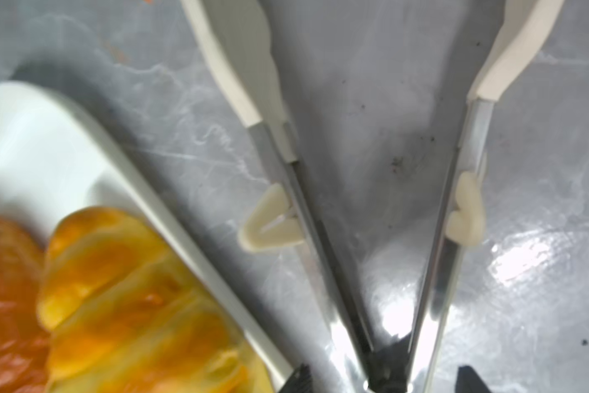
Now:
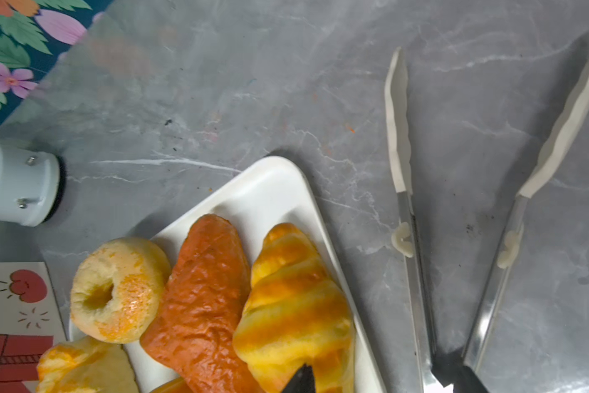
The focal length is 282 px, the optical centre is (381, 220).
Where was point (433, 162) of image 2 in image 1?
[315, 47]
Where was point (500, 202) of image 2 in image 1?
[442, 108]
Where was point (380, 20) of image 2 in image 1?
out of view
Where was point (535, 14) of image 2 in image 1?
out of view
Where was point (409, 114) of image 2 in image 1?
out of view
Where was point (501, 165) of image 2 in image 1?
[438, 34]
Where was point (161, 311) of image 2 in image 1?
out of view
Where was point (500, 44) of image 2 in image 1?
out of view
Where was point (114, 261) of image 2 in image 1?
out of view
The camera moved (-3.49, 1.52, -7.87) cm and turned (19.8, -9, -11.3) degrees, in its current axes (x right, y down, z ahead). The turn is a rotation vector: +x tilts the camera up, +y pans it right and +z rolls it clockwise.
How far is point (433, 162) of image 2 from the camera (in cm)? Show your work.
In image 1: (315, 47)
Lens distortion: small, but non-square pixels can throw off triangulation
Depth ≈ 19.7 cm
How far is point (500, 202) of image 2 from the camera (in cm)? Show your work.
In image 1: (442, 108)
Lens distortion: small, but non-square pixels can throw off triangulation
Depth ≈ 17.9 cm
